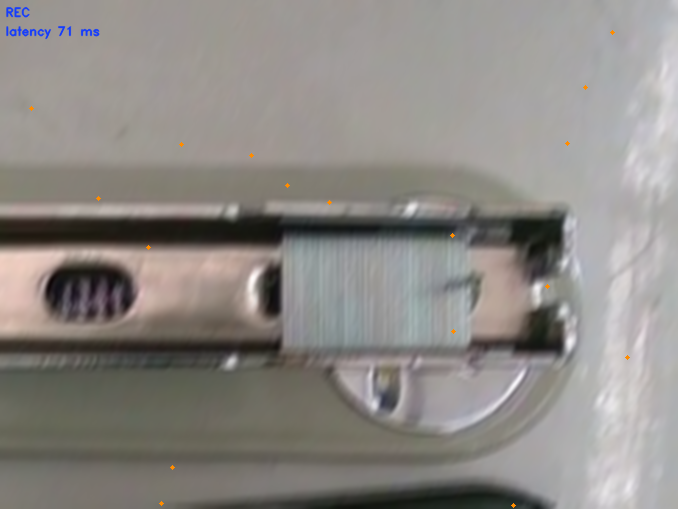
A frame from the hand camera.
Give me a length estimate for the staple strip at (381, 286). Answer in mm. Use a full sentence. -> Physically, the staple strip at (381, 286) is about 20mm in length.
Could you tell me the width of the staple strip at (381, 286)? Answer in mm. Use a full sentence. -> The staple strip at (381, 286) is approximately 12mm in width.
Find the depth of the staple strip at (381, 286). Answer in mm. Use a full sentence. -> The staple strip at (381, 286) is at a depth of 111mm.
